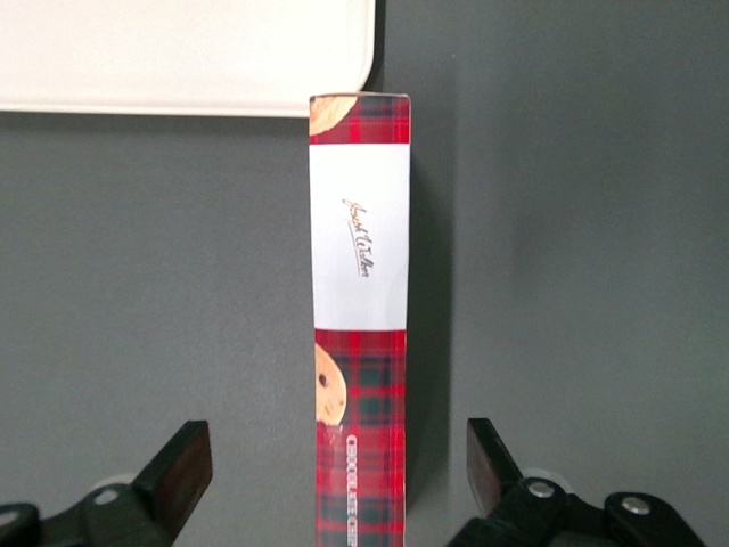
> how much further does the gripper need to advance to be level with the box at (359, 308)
0.019 meters
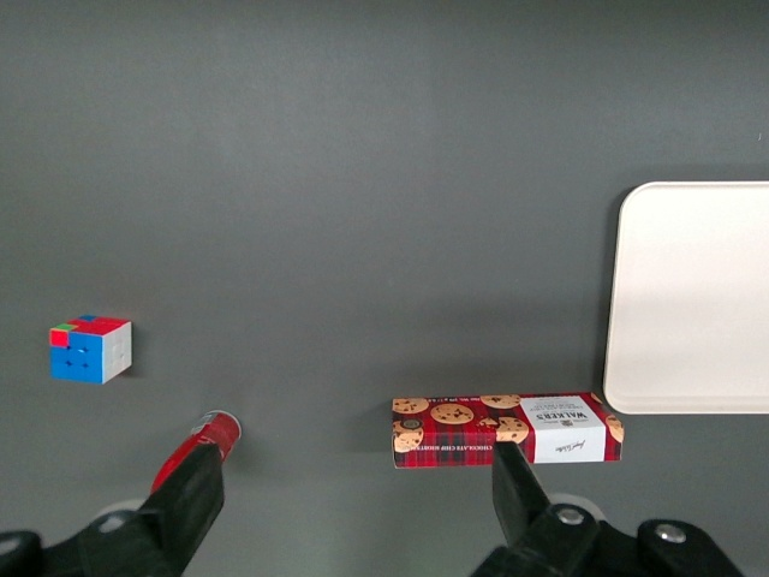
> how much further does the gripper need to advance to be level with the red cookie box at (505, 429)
0.285 meters
